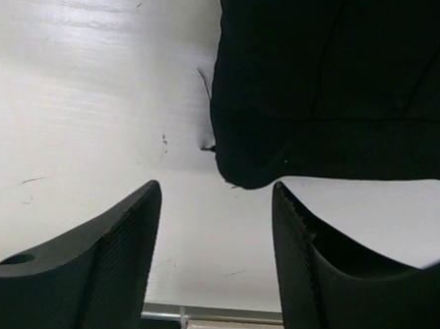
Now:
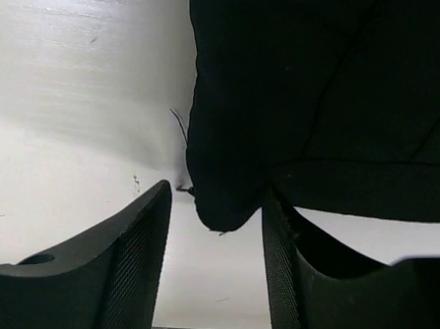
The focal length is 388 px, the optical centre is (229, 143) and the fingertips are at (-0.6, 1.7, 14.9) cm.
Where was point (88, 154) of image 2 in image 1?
[124, 113]
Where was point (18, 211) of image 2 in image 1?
[58, 173]
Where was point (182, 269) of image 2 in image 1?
[201, 236]
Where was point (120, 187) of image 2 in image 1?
[151, 146]
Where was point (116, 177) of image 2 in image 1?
[148, 136]
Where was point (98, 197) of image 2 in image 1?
[131, 158]
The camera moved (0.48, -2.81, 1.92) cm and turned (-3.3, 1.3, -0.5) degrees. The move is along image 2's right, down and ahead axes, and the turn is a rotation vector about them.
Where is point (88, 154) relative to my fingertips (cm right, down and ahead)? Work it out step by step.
In image 1: (124, 113)
Lens distortion: small
Without the rotation = (124, 113) rotated by (3.3, -1.3, 0.5) degrees = (114, 89)
Parallax in y = 89 − 154 = -65 px
Pixels from centre = 89 − 143 = -54 px
Depth = (focal length × move down − pixels from centre × move ahead) / parallax = (388 × (-2.81) − (-54) × 1.92) / (-65) = (-1090.28 − (-103.68)) / (-65) = -986.6 / (-65) = 15.2 cm
Right of the camera = (x − centre x) × depth / focal length = (88 − 229) × 15.2 / 388 = -5.5 cm
Down from the camera = (y − centre y) × depth / focal length = (154 − 143) × 15.2 / 388 = 0.4 cm
From the fingertips = (right, down, depth) − fingertips = (-5.5, 0.4, 15.2) − (-0.6, 1.7, 14.9) = (-4.9, -1.3, 0.3) cm
Would the fingertips close on that exact spot? maybe
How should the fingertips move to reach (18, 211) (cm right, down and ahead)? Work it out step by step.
In image 1: (58, 173)
Lens distortion: small
Without the rotation = (58, 173) rotated by (3.3, -1.3, 0.5) degrees = (48, 149)
Parallax in y = 149 − 211 = -62 px
Pixels from centre = 149 − 143 = 6 px
Depth = (focal length × move down − pixels from centre × move ahead) / parallax = (388 × (-2.81) − 6 × 1.92) / (-62) = (-1090.28 − 11.52) / (-62) = -1101.8 / (-62) = 17.8 cm
Right of the camera = (x − centre x) × depth / focal length = (18 − 229) × 17.8 / 388 = -9.7 cm
Down from the camera = (y − centre y) × depth / focal length = (211 − 143) × 17.8 / 388 = 3.1 cm
From the fingertips = (right, down, depth) − fingertips = (-9.7, 3.1, 17.8) − (-0.6, 1.7, 14.9) = (-9.1, 1.4, 2.9) cm
Would the fingertips close on that exact spot? no
